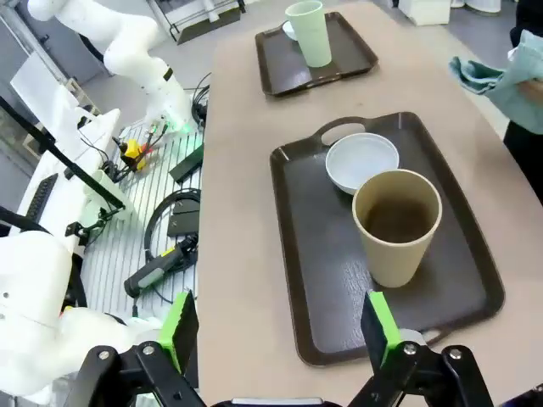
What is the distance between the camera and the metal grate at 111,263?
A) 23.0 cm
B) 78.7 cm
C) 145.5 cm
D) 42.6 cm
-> B
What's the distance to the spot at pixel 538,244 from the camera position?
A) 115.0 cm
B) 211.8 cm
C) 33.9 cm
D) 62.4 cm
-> C
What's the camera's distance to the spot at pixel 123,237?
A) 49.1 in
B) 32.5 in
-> B
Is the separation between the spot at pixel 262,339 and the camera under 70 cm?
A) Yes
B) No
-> A
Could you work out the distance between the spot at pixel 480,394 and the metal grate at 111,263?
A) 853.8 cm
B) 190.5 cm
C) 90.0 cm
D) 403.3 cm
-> C
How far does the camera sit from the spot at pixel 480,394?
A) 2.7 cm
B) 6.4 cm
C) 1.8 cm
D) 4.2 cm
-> B
